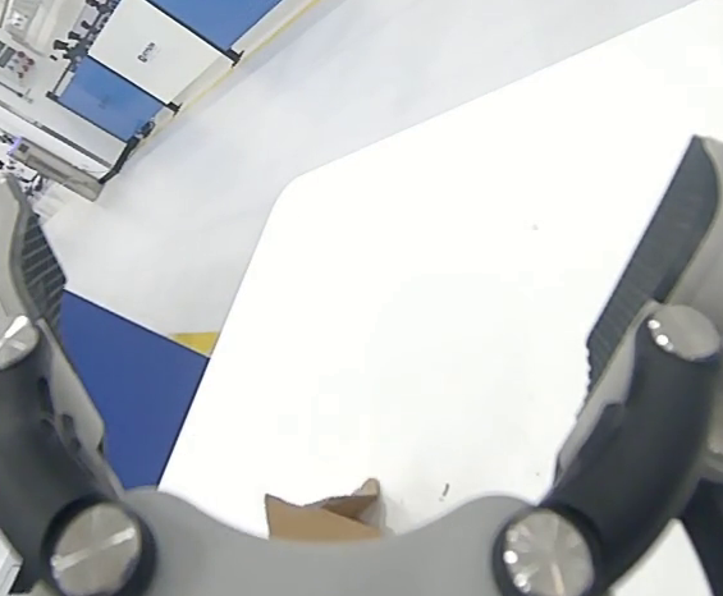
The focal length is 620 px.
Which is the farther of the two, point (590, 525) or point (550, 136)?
point (550, 136)

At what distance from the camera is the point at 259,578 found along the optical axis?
6.4cm

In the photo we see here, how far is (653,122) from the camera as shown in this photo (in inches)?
18.22

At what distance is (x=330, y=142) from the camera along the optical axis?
2589 millimetres

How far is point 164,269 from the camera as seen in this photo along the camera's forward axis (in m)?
3.52

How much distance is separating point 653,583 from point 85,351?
4.612ft

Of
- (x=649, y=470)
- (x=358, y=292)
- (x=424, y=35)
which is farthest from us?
(x=424, y=35)

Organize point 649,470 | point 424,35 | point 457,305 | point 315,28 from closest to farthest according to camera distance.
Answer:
point 649,470
point 457,305
point 424,35
point 315,28

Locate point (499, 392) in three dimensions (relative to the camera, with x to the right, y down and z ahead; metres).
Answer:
(0.100, 0.062, 0.472)

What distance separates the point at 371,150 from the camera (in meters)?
0.78

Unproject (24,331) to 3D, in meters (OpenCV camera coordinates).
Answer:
(-0.045, 0.005, 0.084)

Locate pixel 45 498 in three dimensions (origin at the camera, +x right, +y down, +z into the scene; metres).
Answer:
(-0.034, 0.022, 0.070)

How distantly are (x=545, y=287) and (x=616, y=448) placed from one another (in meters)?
0.42

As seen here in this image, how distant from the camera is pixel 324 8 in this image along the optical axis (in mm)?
3630

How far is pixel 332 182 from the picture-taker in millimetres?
826

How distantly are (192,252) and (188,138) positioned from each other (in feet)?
5.72

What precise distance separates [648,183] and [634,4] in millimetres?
1358

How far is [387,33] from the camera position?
8.791ft

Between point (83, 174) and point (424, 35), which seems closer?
point (424, 35)

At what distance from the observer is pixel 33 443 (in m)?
0.07

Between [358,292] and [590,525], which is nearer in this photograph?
[590,525]

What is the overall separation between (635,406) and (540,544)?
0.02 meters

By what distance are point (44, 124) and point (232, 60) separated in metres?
1.83
